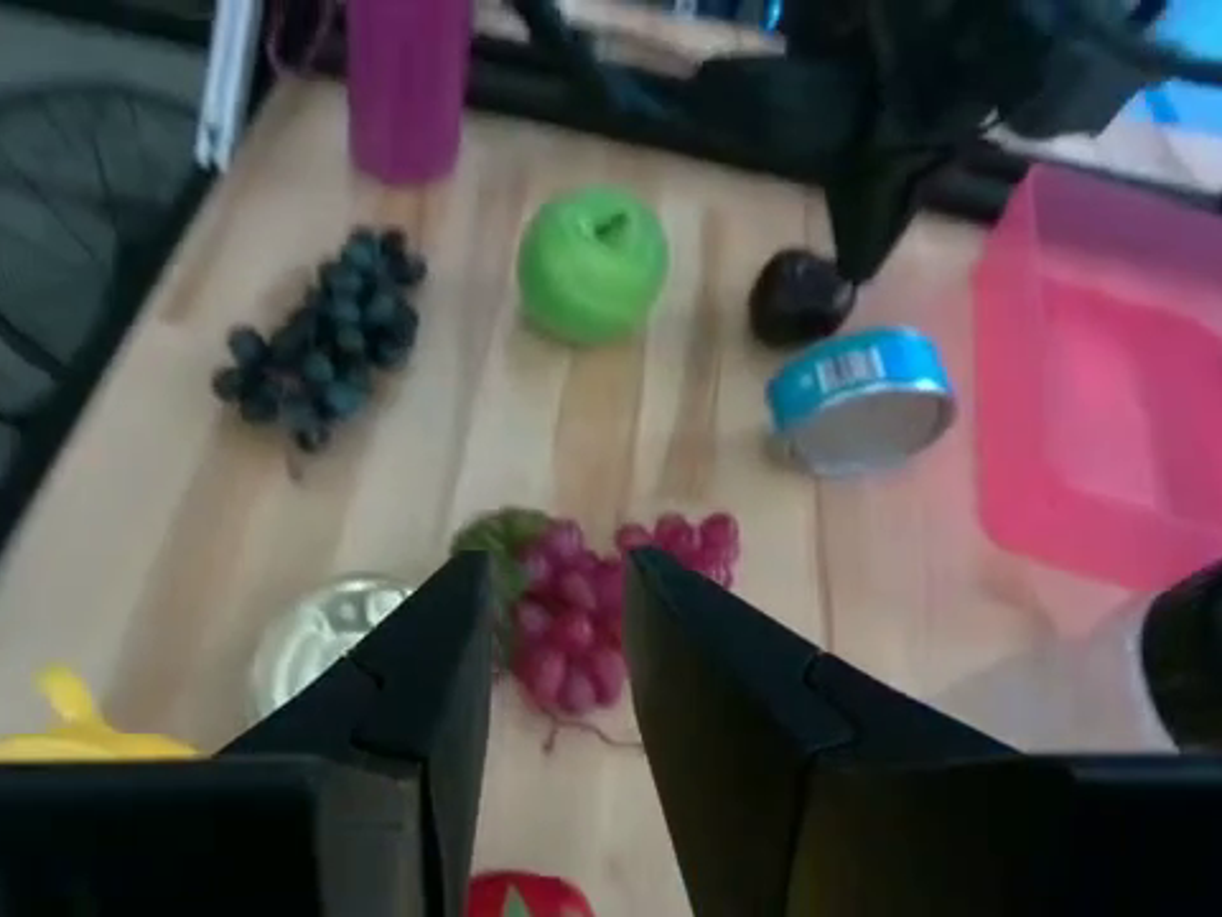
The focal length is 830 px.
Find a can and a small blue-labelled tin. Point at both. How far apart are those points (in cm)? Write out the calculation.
Can: at (342, 610), depth ~ 32.8 cm
Small blue-labelled tin: at (859, 396), depth ~ 37.9 cm
Difference in the image plane ~ 24.3 cm
Depth difference = 37.9 - 32.8 = 5.1 cm
Distance = sqrt(difference in the image plane**2 + depth difference**2) = sqrt(24.3**2 + 5.1**2) = 24.8 cm
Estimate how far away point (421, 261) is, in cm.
45.4
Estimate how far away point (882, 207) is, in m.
0.359
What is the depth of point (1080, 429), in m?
0.485
